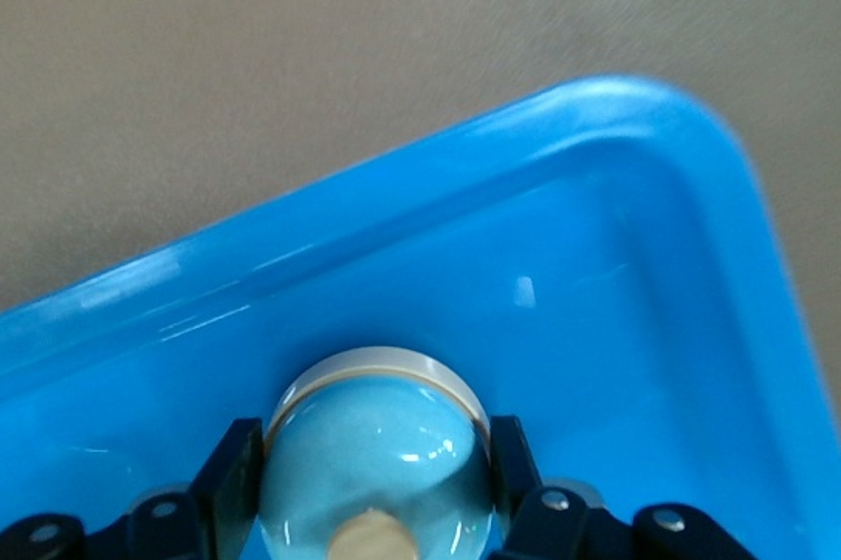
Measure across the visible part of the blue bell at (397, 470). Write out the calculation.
True size ≈ 5.2 cm
Opposite edges: (264, 470), (490, 470)
Size in the image = 490 − 264 = 226 px
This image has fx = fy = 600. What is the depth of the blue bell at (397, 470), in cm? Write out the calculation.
Distance = focal length × true size / size in the image = 600 × 5.2 / 226 = 13.8 cm
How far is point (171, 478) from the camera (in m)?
0.172
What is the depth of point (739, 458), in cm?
15.9
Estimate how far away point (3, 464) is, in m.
0.171
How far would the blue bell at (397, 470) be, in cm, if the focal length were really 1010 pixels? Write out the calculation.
Distance = focal length × true size / size in the image = 1010 × 5.2 / 226 = 23.2 cm
